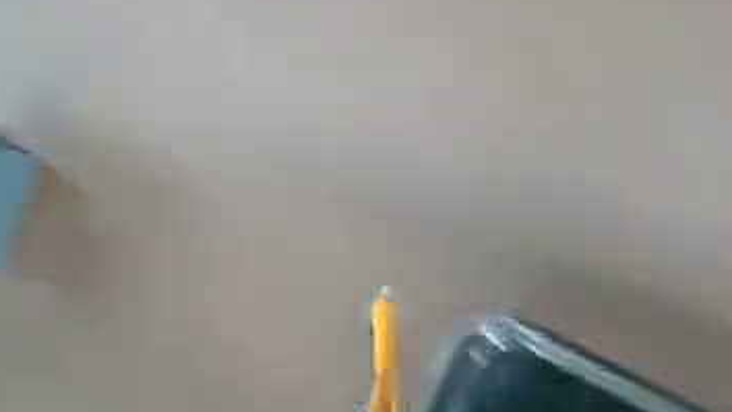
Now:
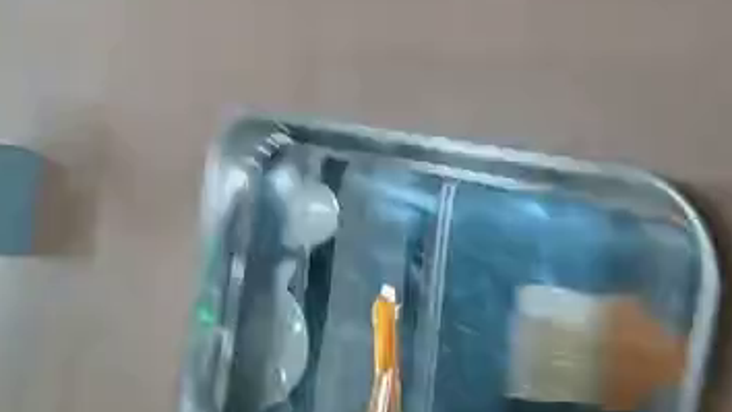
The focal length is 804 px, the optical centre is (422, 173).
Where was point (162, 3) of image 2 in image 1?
[306, 82]
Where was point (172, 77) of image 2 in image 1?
[318, 181]
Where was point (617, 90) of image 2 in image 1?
out of view
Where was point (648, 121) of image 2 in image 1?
out of view
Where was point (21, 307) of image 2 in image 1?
out of view
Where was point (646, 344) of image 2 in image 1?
out of view
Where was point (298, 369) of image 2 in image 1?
out of view
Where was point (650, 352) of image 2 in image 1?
out of view
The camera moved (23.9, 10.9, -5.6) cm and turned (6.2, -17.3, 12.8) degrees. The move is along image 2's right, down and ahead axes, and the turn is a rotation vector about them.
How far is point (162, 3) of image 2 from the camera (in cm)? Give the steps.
Match in image 1: (306, 82)
Lens distortion: small
Without the rotation = (306, 82) rotated by (-6.2, 17.3, -12.8) degrees = (541, 170)
Shift in x = 541 - 162 = 379 px
Pixels from centre = 541 - 422 = 119 px
Depth = (focal length * move right - pixels from centre * move ahead) / shift = (804 * 23.9 - 119 * (-5.6)) / 379 = (19215.6 - (-666.4)) / 379 = 19882 / 379 = 52.5 cm
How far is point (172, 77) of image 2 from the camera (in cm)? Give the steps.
Match in image 1: (318, 181)
Lens distortion: small
Without the rotation = (318, 181) rotated by (-6.2, 17.3, -12.8) degrees = (575, 265)
Shift in x = 575 - 172 = 403 px
Pixels from centre = 575 - 422 = 153 px
Depth = (focal length * move right - pixels from centre * move ahead) / shift = (804 * 23.9 - 153 * (-5.6)) / 403 = (19215.6 - (-856.8)) / 403 = 20072.4 / 403 = 49.8 cm
